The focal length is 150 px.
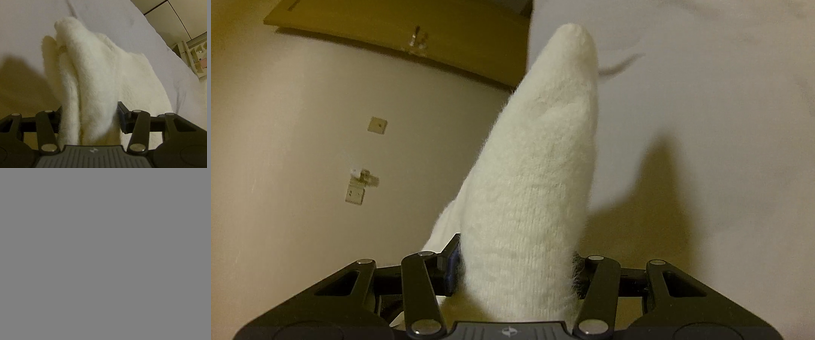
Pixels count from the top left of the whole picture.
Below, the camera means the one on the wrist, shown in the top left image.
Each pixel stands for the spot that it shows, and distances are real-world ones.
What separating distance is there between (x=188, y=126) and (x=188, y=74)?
57.95 inches

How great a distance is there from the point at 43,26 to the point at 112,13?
1.386ft

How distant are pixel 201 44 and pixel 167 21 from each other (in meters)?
0.708

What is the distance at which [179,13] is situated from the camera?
73.55 inches

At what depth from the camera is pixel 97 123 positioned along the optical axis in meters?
0.111

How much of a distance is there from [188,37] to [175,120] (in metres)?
2.629

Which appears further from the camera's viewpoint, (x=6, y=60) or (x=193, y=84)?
(x=193, y=84)

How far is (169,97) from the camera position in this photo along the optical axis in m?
0.917

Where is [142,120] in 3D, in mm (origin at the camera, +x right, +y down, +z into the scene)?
(26, 24, 95)

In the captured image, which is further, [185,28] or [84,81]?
[185,28]

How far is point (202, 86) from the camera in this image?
63.96 inches

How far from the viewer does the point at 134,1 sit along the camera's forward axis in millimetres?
1870

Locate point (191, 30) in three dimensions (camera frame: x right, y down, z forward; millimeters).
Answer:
(1464, -825, 2059)

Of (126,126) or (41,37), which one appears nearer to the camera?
(126,126)

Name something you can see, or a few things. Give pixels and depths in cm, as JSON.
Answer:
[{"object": "grey bed", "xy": [5, 20], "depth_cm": 27.4}, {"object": "fluffy white sweater", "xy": [94, 80], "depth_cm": 11.6}]

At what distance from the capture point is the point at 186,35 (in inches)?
84.26

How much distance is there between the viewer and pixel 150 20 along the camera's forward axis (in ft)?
6.774

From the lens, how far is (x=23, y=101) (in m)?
0.270
